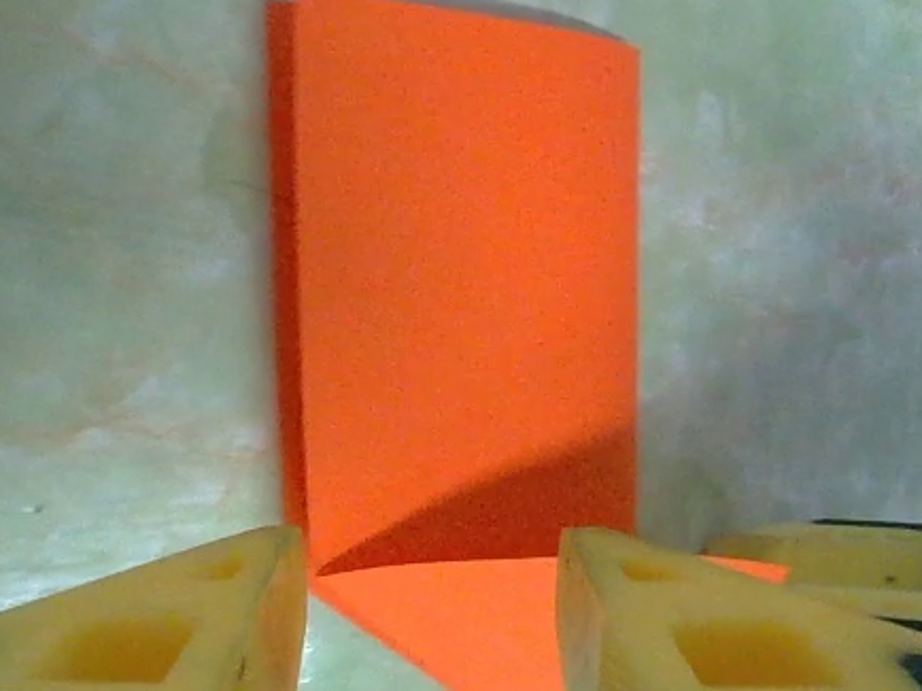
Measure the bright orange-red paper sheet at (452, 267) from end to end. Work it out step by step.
Real size: about 14.2 cm
Opposite edges: (452, 9), (452, 689)
Size in pixels = 689 - 9 = 680 px
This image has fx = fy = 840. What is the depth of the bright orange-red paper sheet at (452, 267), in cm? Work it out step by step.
Distance = focal length * real size / size in pixels = 840 * 14.2 / 680 = 17.5 cm
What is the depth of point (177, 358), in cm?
13.7
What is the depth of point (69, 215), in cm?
12.6
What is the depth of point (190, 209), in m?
0.14
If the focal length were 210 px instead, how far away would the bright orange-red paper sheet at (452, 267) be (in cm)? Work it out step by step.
Distance = focal length * real size / size in pixels = 210 * 14.2 / 680 = 4.4 cm
